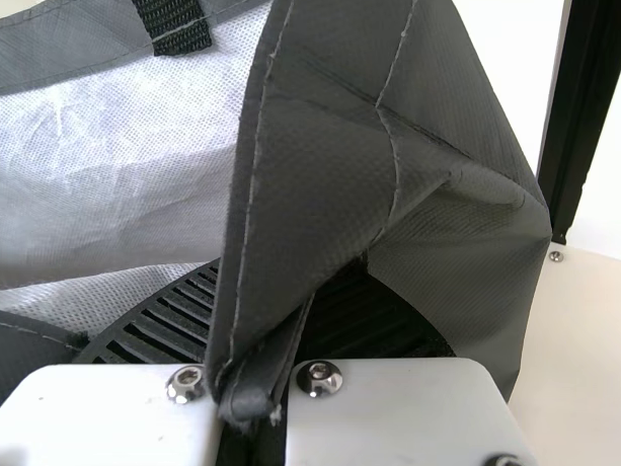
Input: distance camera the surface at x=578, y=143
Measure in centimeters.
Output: 34.4
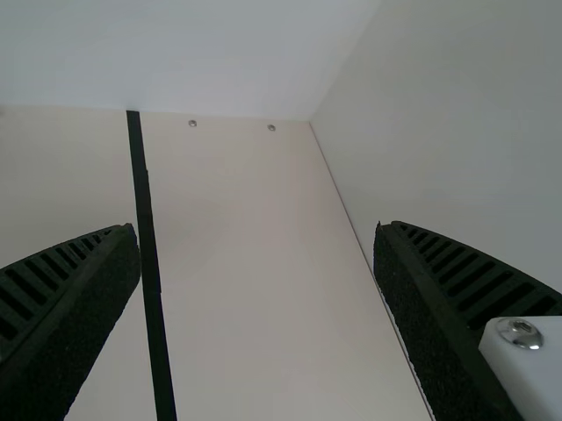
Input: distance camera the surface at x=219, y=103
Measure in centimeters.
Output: 56.9
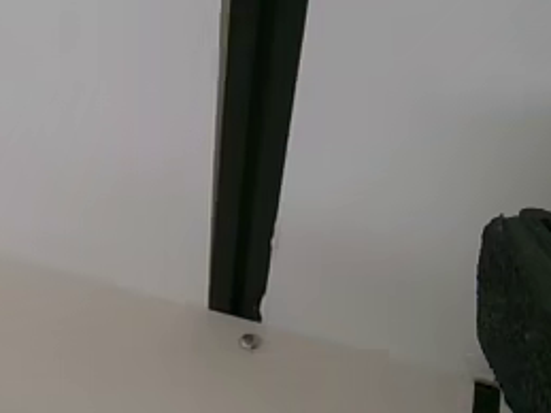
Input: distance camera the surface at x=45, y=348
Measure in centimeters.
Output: 57.6
